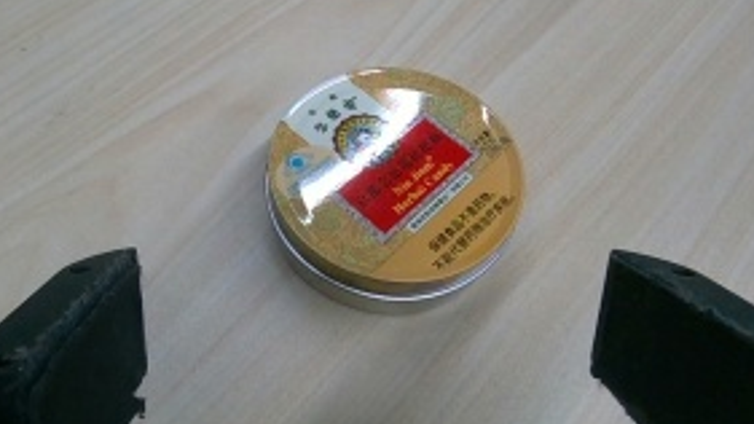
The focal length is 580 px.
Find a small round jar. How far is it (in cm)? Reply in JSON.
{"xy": [395, 175], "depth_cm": 15.6}
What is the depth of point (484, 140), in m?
0.162
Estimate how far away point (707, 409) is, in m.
0.073
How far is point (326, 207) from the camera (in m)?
0.151
